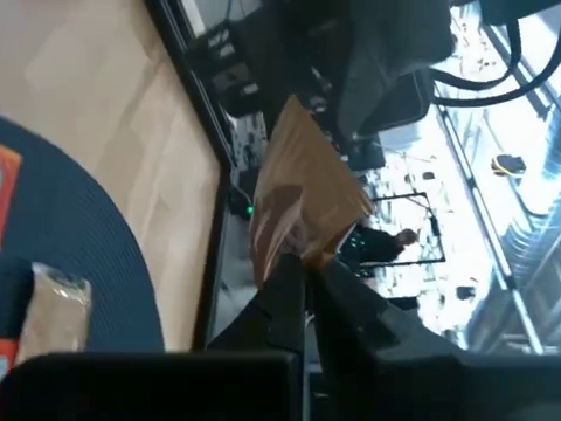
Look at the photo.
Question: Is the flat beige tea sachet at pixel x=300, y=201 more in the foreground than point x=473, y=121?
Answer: Yes.

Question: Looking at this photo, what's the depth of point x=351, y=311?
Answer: Approximately 70 mm.

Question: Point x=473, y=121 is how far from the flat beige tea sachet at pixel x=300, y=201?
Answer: Close to 4101 mm.

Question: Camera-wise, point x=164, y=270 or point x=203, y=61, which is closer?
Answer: Point x=203, y=61 is in front.

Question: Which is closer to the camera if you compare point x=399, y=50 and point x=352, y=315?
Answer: The closer one is point x=352, y=315.

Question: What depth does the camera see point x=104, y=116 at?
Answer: Close to 340 mm.

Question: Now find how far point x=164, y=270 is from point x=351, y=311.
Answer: My estimate is 379 mm.

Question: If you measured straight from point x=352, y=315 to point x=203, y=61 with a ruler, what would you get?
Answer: I get 195 mm.

